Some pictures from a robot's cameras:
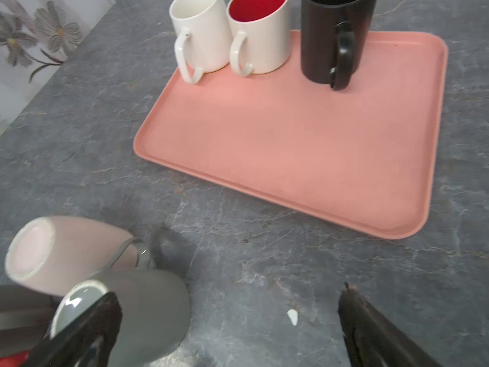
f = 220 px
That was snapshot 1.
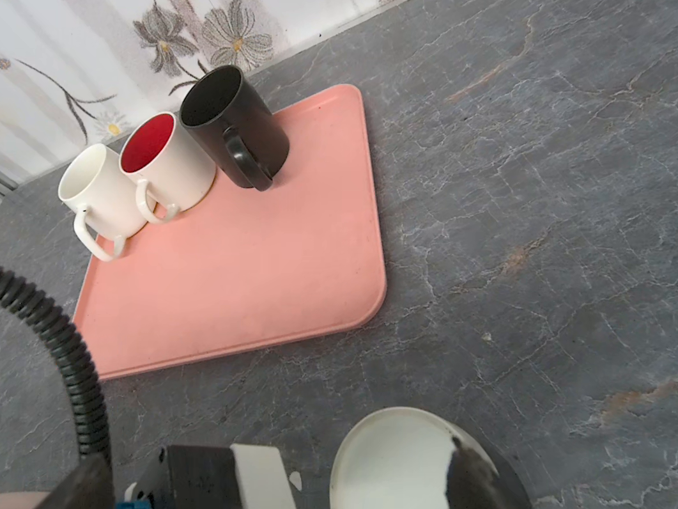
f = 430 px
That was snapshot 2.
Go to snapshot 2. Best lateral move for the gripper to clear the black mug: right.
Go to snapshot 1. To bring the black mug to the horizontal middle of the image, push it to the left.
